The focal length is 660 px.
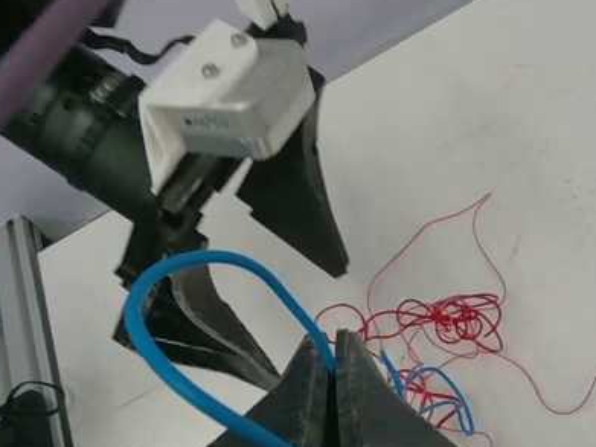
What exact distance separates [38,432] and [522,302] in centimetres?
40.8

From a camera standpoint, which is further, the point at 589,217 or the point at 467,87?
the point at 467,87

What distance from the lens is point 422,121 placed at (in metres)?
0.594

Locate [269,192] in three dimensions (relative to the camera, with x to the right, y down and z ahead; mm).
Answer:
(-15, -16, 361)

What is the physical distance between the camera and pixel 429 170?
0.562 m

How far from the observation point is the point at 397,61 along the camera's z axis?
2.118 feet

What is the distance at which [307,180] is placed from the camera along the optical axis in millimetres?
342

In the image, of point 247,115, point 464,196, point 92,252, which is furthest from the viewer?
point 92,252

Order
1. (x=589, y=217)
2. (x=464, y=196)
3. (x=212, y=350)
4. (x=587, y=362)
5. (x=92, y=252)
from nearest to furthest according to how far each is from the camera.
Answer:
(x=212, y=350) → (x=587, y=362) → (x=589, y=217) → (x=464, y=196) → (x=92, y=252)

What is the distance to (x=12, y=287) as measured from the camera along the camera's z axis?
0.671 meters

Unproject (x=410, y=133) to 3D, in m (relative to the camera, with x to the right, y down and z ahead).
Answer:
(0.102, -0.080, 0.591)

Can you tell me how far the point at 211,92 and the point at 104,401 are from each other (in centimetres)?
40.0

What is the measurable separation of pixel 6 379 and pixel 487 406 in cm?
43.0

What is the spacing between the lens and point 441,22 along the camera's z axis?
653 millimetres

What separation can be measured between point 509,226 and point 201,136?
1.077 ft

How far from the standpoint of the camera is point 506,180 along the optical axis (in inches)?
20.87

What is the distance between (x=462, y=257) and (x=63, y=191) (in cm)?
43.9

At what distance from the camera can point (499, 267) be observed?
1.612ft

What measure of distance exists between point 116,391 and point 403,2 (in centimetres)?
47.1

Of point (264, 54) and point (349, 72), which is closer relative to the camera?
point (264, 54)

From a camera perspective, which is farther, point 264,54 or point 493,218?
point 493,218

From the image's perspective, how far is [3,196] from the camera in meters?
0.704

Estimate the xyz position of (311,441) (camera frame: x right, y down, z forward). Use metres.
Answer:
(0.002, 0.029, 0.085)
